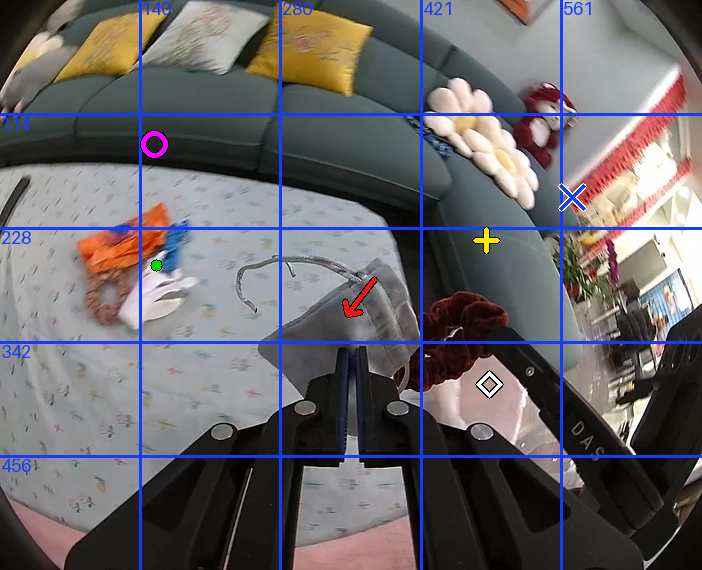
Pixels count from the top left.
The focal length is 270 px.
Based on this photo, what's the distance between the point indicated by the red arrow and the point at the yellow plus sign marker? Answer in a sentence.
They're about 84.9 centimeters apart.
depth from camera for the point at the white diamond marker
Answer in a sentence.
It's about 50.9 centimeters away.
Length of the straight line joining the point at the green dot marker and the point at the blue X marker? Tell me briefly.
Approximately 221.1 centimeters.
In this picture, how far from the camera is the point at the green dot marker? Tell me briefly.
Approximately 27.3 centimeters.
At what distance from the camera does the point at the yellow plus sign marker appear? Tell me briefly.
Somewhere near 81.8 centimeters.
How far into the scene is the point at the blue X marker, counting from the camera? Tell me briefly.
Close to 137.6 centimeters.
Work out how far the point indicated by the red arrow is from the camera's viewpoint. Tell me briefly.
Maybe 11.7 centimeters.
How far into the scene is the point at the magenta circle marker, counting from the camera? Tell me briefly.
Roughly 56.5 centimeters.
